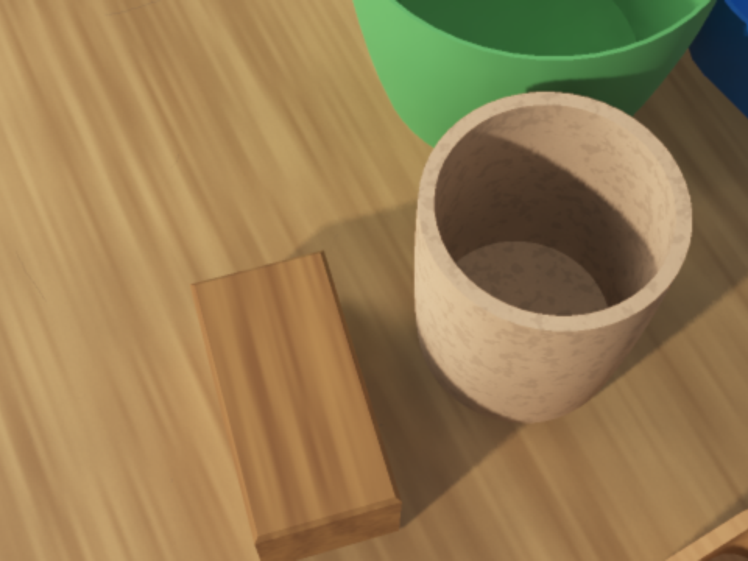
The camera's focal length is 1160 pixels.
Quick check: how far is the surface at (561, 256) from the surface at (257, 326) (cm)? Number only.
9.0
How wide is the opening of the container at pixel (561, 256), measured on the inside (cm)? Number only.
5.3
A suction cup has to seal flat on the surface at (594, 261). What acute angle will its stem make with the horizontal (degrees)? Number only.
4
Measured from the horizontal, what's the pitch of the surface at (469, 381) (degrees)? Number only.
87
